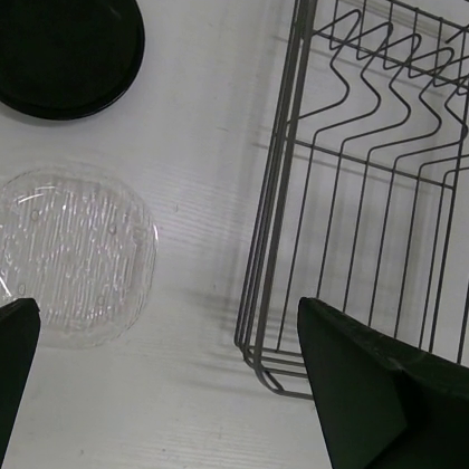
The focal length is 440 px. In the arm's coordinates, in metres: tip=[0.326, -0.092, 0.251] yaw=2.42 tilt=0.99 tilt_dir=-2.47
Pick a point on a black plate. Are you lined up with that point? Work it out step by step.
Black plate: pixel (56, 51)
Spot straight below the gripper: (106, 300)
Gap right in the picture ~ -0.044 m
Gap up in the picture ~ 0.206 m
Picture right, in the arm's axes = (cos(yaw), sin(yaw)) = (cos(2.42), sin(2.42)) = (-0.751, 0.661)
Picture up, in the arm's axes = (-sin(yaw), cos(yaw)) = (-0.661, -0.751)
Move = gap right * picture right + gap up * picture up = -0.044 * (-0.751, 0.661) + 0.206 * (-0.661, -0.751) = (-0.103, -0.184) m
Target = tip + move = (0.326, -0.092) + (-0.103, -0.184) = (0.223, -0.276) m
Distance to move = sqrt((-0.103)**2 + (-0.184)**2) = 0.211 m
Lined up (within 0.02 m)? 0.211 >= 0.02, so no
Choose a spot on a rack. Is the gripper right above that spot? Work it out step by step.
Rack: pixel (388, 203)
Spot straight below the gripper: (106, 300)
Gap right in the picture ~ 0.278 m
Gap up in the picture ~ 0.093 m
Picture right, in the arm's axes = (cos(yaw), sin(yaw)) = (cos(2.42), sin(2.42)) = (-0.751, 0.661)
Picture up, in the arm's axes = (-sin(yaw), cos(yaw)) = (-0.661, -0.751)
Move = gap right * picture right + gap up * picture up = 0.278 * (-0.751, 0.661) + 0.093 * (-0.661, -0.751) = (-0.270, 0.114) m
Target = tip + move = (0.326, -0.092) + (-0.270, 0.114) = (0.056, 0.022) m
Distance to move = sqrt((-0.270)**2 + 0.114**2) = 0.293 m
Lined up (within 0.02 m)? 0.293 >= 0.02, so no
